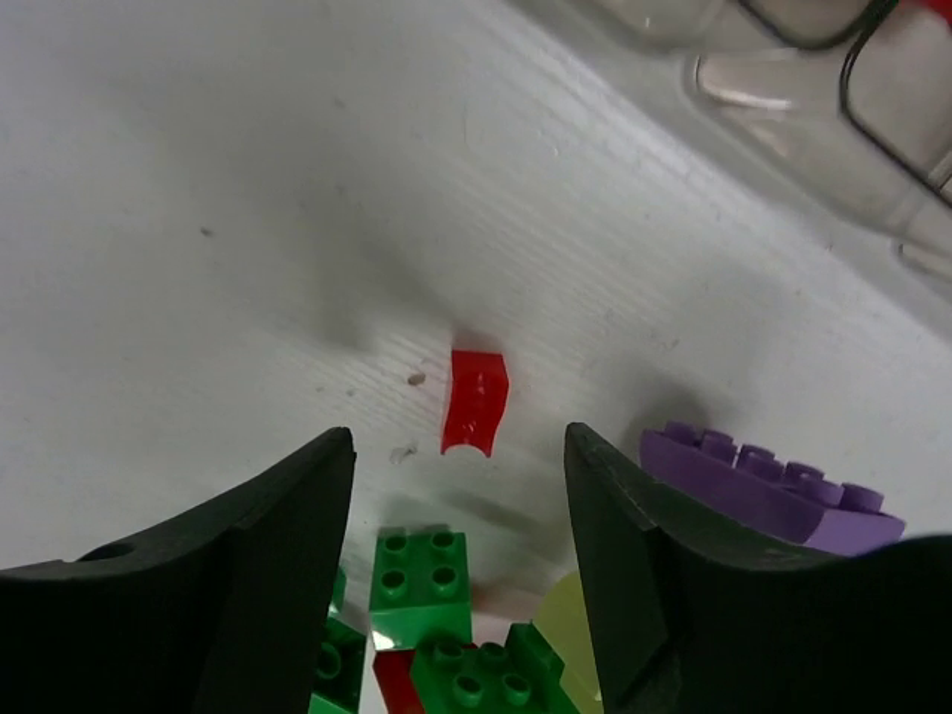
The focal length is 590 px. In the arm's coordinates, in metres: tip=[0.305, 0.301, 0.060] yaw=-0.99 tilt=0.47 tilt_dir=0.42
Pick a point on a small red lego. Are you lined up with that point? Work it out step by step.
Small red lego: at (481, 380)
Going straight down, the gripper lands at: (454, 395)
Gap right in the image: about 0.008 m
Gap up in the image: about 0.004 m
Image right, in the arm's axes = (cos(yaw), sin(yaw)) = (cos(-0.99), sin(-0.99)) = (0.549, -0.836)
Image up, in the arm's axes = (-sin(yaw), cos(yaw)) = (0.836, 0.549)
Move = gap right * image right + gap up * image up = 0.008 * (0.549, -0.836) + 0.004 * (0.836, 0.549) = (0.008, -0.004) m
New position = tip + move = (0.305, 0.301) + (0.008, -0.004) = (0.313, 0.297) m
Distance to move = sqrt(0.008^2 + (-0.004)^2) = 0.009 m
Lined up (within 0.02 m)? 0.009 < 0.02, so yes
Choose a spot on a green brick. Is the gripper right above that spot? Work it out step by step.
Green brick: at (421, 573)
Going straight down, the gripper lands at: (454, 395)
Gap right in the image: about -0.013 m
Gap up in the image: about -0.061 m
Image right, in the arm's axes = (cos(yaw), sin(yaw)) = (cos(-0.99), sin(-0.99)) = (0.549, -0.836)
Image up, in the arm's axes = (-sin(yaw), cos(yaw)) = (0.836, 0.549)
Move = gap right * image right + gap up * image up = -0.013 * (0.549, -0.836) + (-0.061) * (0.836, 0.549) = (-0.058, -0.023) m
New position = tip + move = (0.305, 0.301) + (-0.058, -0.023) = (0.247, 0.278) m
Distance to move = sqrt((-0.058)^2 + (-0.023)^2) = 0.062 m
Lined up (within 0.02 m)? 0.062 >= 0.02, so no
